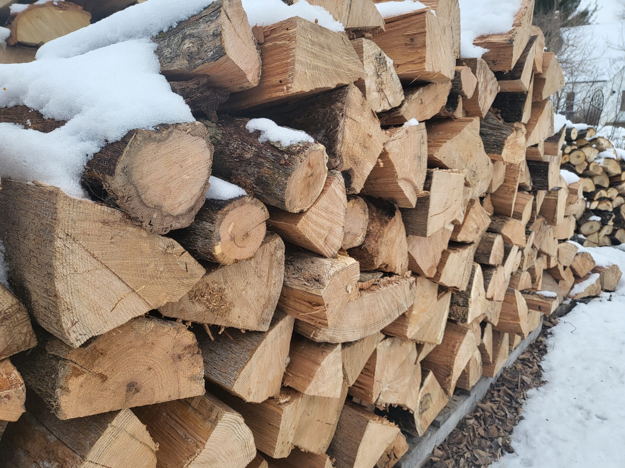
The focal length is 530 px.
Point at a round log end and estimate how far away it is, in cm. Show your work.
Position in the image: (307, 180)
Edge pixels: (292, 212), (322, 145)
Size in pixels = √((322 − 292)² + (212 − 145)²) = 73 px
True size ≈ 10.2 cm
Distance from the camera = focal length × true size ÷ size in pixels = 530 × 10.2 ÷ 73 = 74.1 cm
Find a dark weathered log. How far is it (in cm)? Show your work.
Position in the image: (269, 165)
Edge pixels: (211, 139), (321, 189)
Size in pixels = √((321 − 211)² + (189 − 139)²) = 121 px
True size ≈ 16.6 cm
Distance from the camera = focal length × true size ÷ size in pixels = 530 × 16.6 ÷ 121 = 72.7 cm
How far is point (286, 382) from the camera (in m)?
0.880
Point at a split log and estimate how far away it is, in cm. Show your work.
Position in the image: (115, 369)
Edge pixels: (24, 378), (200, 357)
Size in pixels = √((200 − 24)² + (378 − 357)²) = 177 px
True size ≈ 21.1 cm
Distance from the camera = focal length × true size ÷ size in pixels = 530 × 21.1 ÷ 177 = 63.2 cm
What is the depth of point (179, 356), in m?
0.685
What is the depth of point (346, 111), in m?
0.802
